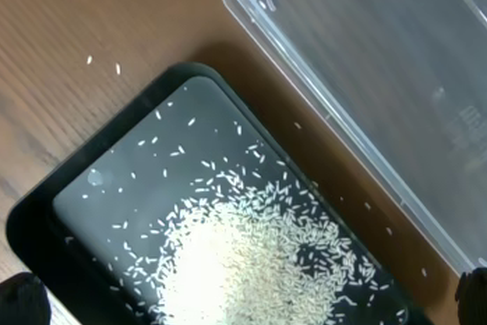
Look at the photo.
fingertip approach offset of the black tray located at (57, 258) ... 0.194 m.
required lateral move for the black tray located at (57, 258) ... Left.
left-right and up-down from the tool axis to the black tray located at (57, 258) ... 0.144 m to the left and 0.162 m down.
